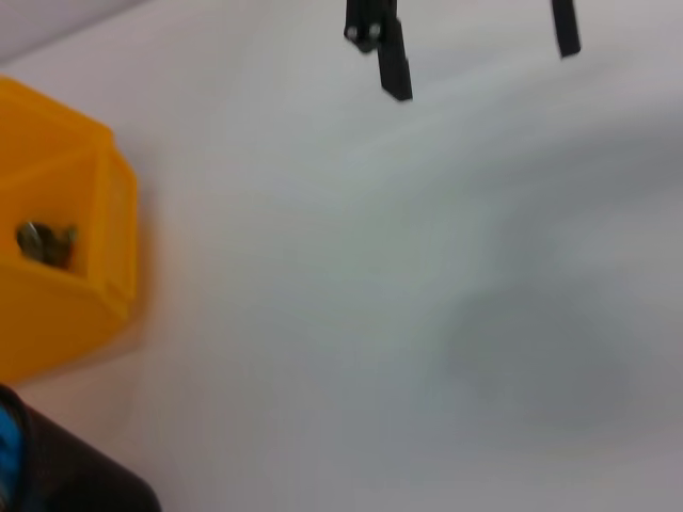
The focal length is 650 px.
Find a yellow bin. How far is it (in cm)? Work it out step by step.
Location: (65, 175)
Edges: (68, 109), (68, 361)
Apparent span = 361 - 109 = 252 px
True span: about 15.6 cm
Depth = focal length * true span / apparent span = 650 * 15.6 / 252 = 40.2 cm
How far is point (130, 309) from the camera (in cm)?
38.8
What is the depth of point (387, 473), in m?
0.286
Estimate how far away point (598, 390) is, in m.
0.281
